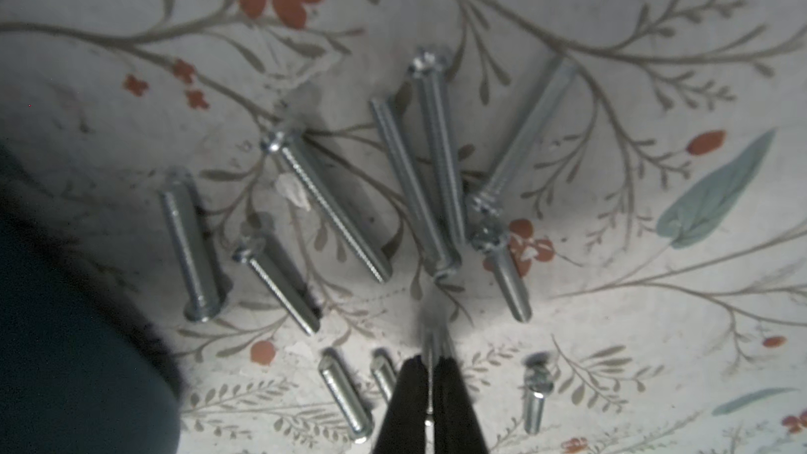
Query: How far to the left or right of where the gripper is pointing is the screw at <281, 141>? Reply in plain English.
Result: 32 mm to the left, approximately.
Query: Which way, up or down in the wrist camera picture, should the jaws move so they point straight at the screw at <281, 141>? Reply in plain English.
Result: Up in the wrist-cam view.
